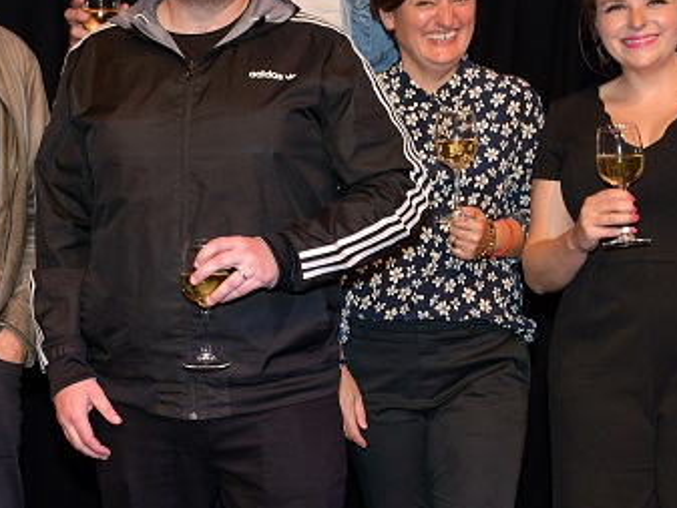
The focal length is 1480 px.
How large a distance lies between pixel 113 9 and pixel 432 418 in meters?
1.21

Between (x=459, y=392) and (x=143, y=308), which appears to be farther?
(x=459, y=392)

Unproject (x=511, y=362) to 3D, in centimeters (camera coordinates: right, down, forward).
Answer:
(39, 25, 346)

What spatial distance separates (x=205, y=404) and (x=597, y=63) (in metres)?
2.35

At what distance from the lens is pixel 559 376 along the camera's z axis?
3.30 metres

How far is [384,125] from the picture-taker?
2.97 meters

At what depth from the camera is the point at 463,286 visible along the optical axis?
342 centimetres

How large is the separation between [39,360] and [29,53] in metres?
0.71

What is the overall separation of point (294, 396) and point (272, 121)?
0.53 metres

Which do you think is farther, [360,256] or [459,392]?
[459,392]

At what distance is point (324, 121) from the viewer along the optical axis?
2958 mm

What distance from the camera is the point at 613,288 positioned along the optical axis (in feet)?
10.6

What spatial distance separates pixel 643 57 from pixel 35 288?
1409 mm

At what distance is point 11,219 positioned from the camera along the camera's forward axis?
320 centimetres

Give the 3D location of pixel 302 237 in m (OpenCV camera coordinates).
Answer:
(-0.07, -0.03, 2.78)

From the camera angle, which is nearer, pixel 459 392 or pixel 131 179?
pixel 131 179

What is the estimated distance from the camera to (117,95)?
2915 mm

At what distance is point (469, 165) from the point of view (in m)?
3.46

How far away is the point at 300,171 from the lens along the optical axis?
291cm

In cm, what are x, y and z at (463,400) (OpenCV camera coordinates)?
(28, 33, 339)

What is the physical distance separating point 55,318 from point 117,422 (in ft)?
0.81
